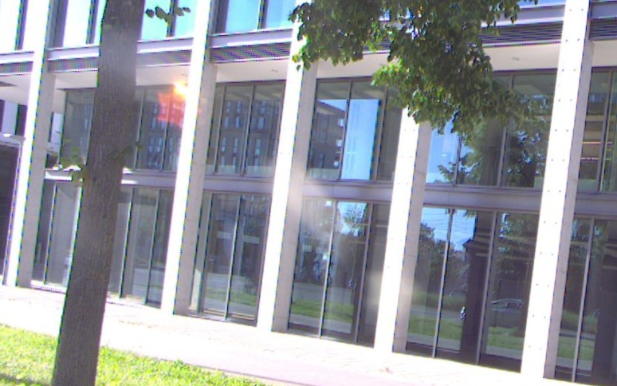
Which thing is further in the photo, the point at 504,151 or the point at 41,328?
the point at 504,151

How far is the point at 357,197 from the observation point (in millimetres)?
20879

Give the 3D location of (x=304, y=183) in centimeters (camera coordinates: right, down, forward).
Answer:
(-6, -22, 2033)

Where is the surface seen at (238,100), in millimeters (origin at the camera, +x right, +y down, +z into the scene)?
(-2106, -2812, 27265)

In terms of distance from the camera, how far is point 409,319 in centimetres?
1747

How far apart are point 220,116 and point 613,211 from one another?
1557 cm

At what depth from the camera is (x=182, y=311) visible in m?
22.5

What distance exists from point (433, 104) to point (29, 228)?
23580 millimetres

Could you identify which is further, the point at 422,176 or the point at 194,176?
the point at 194,176

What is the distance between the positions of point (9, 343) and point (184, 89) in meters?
14.7

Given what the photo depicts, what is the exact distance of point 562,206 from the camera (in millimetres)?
14807

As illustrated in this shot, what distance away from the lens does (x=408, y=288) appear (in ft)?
57.1

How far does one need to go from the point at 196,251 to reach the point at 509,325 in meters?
17.2

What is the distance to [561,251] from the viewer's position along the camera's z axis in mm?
14789

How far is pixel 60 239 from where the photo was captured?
110ft

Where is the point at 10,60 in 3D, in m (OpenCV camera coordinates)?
(-9.61, -4.09, 30.00)

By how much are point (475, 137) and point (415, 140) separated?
34.8ft

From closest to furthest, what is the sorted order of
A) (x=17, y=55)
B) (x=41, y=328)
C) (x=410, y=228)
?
1. (x=41, y=328)
2. (x=410, y=228)
3. (x=17, y=55)

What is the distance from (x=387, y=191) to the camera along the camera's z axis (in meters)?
20.2

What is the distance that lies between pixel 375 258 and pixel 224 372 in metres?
10.8

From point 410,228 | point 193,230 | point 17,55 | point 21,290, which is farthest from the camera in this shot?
point 17,55

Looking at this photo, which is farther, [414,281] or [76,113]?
[76,113]

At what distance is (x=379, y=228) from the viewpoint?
73.9 feet
